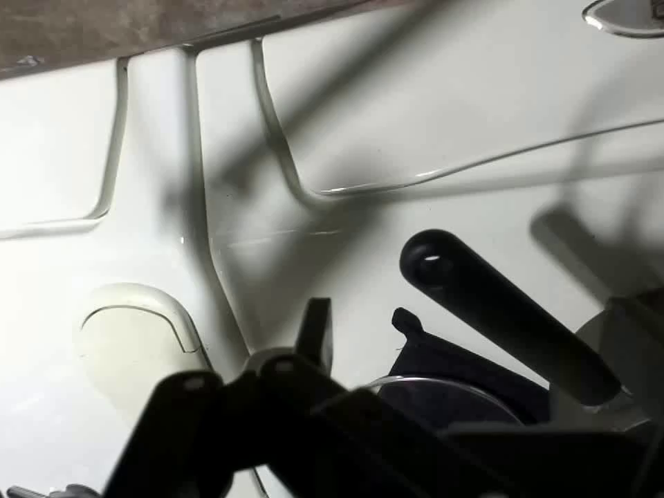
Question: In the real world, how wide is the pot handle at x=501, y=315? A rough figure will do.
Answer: Roughly 3 cm.

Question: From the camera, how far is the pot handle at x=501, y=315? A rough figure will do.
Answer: The pot handle at x=501, y=315 sits about 22 cm away.

